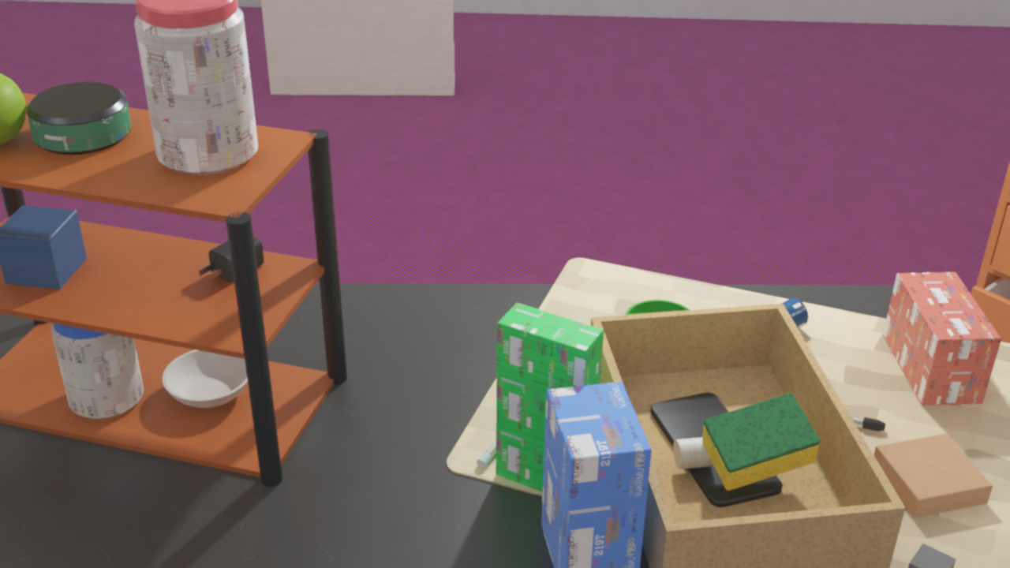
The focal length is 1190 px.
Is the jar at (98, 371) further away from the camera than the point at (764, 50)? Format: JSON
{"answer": false}
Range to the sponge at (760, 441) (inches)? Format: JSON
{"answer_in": 41}
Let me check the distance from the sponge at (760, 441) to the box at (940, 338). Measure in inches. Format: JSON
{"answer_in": 10}
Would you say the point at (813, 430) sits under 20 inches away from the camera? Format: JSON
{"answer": false}
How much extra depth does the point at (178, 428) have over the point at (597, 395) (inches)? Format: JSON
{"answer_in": 7}
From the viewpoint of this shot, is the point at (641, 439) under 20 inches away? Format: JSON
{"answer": false}
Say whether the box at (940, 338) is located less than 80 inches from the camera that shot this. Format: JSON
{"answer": true}
